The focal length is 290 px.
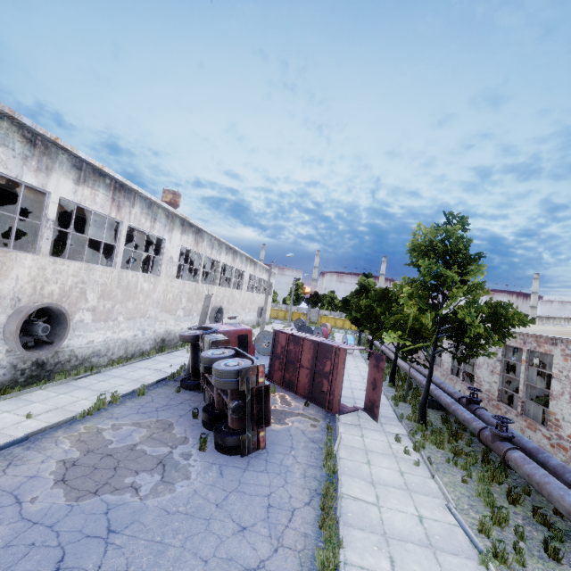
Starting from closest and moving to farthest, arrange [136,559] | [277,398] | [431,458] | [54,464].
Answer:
[136,559]
[54,464]
[431,458]
[277,398]

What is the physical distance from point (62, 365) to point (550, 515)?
60.4 feet

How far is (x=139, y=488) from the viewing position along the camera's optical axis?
6891mm

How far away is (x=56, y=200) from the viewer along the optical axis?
1197 centimetres

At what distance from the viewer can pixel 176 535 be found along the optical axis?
5.73 meters

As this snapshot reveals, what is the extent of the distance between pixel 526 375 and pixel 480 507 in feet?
27.9

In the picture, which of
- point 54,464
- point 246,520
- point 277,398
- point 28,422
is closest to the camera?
point 246,520

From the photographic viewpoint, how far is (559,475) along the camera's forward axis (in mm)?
8242

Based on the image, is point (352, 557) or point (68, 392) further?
point (68, 392)

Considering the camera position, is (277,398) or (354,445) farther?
(277,398)

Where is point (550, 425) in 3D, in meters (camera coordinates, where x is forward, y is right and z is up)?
(11.70, 10.88, -5.72)

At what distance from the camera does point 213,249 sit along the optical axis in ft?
89.8

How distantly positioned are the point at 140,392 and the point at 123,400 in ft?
2.45

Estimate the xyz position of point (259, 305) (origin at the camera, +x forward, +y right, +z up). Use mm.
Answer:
(46906, -4324, -3298)

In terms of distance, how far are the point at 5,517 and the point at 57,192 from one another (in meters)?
11.3

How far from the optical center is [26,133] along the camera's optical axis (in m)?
10.5

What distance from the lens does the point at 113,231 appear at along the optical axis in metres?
32.6

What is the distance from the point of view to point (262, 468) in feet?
27.5

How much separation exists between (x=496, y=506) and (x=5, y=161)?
1851 cm

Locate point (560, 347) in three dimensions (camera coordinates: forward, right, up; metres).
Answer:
(11.72, 11.30, -2.55)

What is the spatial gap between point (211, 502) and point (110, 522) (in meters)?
2.06

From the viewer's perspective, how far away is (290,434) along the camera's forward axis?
10.7m
